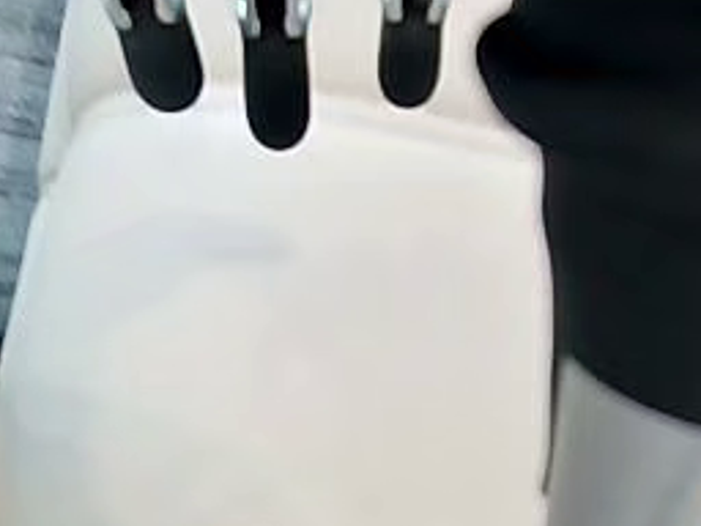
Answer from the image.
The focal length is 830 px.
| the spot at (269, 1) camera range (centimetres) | 16.3 |
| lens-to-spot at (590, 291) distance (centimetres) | 6.5 |
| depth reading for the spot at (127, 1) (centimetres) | 15.1 |
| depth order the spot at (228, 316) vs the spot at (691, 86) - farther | spot at (228, 316) |
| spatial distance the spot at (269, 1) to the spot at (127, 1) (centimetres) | 2.7 |
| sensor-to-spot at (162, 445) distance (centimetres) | 24.8 |
